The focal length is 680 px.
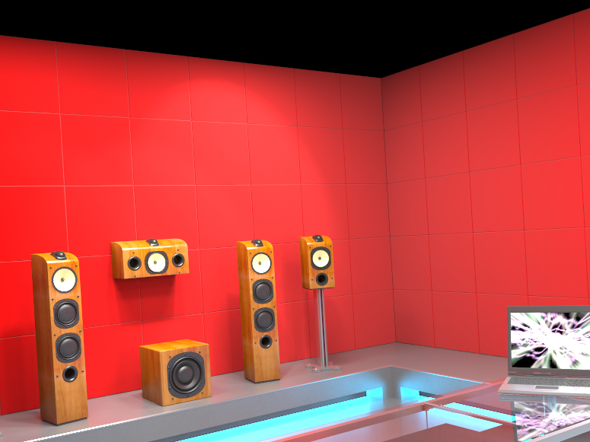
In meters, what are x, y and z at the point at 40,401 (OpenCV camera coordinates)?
(-1.58, 1.12, 4.17)

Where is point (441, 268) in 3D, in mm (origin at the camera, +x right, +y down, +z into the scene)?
(1275, 417, 5852)

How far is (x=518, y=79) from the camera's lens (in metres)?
5.15

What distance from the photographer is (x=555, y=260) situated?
4.93 metres

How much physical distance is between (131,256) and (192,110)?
1.30 meters

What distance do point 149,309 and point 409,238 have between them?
2.48m

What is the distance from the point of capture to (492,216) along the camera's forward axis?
5392 millimetres

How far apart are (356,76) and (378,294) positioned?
6.64 ft

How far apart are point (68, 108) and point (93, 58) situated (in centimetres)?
41

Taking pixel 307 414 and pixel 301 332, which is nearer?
pixel 307 414

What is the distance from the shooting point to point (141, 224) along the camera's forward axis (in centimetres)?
499

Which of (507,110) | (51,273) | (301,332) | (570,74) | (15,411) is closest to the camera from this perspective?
(51,273)

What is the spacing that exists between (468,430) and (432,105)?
4235 mm

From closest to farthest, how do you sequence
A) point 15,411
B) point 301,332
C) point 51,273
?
point 51,273
point 15,411
point 301,332

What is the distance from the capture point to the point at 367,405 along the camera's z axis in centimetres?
506

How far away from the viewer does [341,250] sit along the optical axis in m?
6.04

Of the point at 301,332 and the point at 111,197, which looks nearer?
the point at 111,197

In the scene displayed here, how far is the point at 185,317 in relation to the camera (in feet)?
16.9

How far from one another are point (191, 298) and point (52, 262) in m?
1.35

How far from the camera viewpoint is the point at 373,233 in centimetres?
626

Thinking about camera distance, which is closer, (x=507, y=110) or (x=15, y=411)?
(x=15, y=411)

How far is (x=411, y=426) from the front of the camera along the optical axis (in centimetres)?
210

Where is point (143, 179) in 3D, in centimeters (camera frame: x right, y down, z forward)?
(-112, -30, 501)
